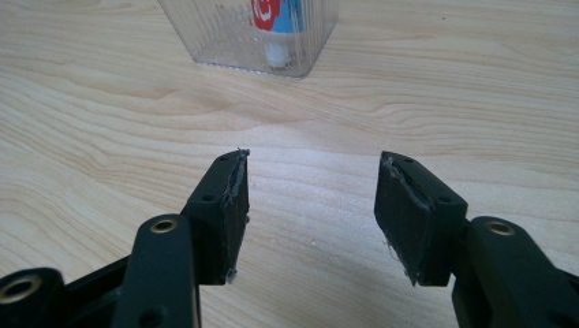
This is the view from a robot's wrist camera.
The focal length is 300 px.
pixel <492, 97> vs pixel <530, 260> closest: pixel <530, 260>
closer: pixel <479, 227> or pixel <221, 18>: pixel <479, 227>
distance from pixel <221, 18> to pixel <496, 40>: 18.2 centimeters
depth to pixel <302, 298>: 13.3 centimeters
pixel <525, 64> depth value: 18.2 centimeters
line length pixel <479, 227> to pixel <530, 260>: 1.1 centimeters
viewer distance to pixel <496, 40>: 19.7 centimeters
